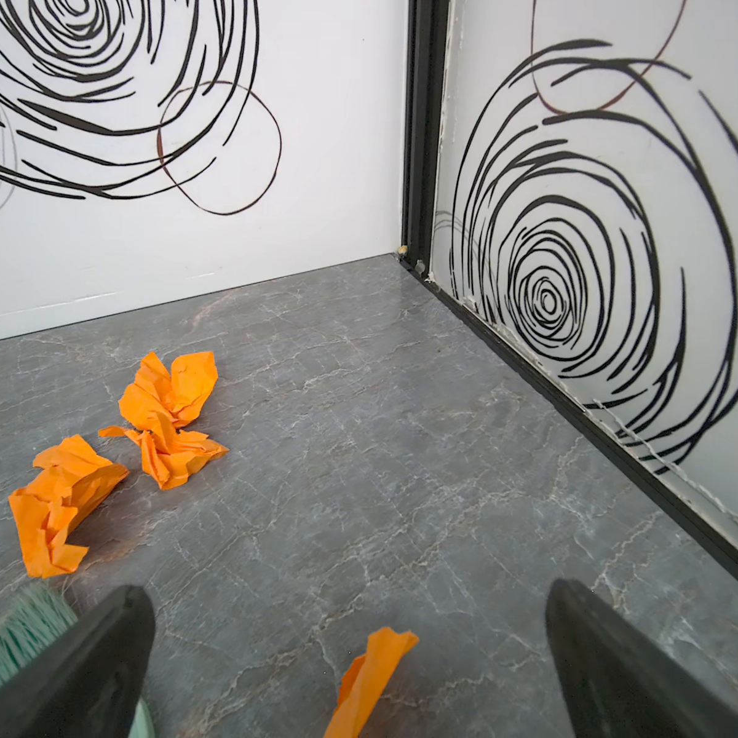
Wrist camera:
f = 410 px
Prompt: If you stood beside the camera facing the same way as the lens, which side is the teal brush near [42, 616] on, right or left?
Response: left

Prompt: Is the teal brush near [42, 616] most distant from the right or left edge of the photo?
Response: right

